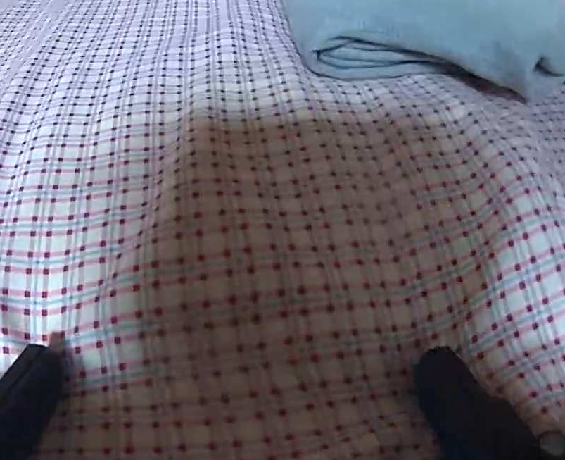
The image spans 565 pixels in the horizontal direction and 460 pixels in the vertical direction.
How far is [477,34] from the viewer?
180 millimetres

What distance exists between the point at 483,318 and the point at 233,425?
0.079m

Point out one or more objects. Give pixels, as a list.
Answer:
- checked bedsheet [43, 168]

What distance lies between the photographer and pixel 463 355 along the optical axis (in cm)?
11.7

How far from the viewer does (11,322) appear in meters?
0.108

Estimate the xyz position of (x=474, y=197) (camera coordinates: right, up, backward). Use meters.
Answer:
(0.068, 0.011, -0.140)

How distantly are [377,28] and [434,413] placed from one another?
0.514 feet

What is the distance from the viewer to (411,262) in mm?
132

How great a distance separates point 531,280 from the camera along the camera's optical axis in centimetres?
11.9

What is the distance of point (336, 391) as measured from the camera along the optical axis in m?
0.107

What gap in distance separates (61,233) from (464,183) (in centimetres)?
14.1

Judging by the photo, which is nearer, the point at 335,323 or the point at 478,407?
the point at 478,407

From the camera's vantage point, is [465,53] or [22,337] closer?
[22,337]

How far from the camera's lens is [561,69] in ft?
0.569

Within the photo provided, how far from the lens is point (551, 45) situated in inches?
7.14

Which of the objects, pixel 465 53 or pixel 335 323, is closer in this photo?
pixel 335 323

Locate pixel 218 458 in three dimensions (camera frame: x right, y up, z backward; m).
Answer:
(-0.014, -0.056, -0.093)
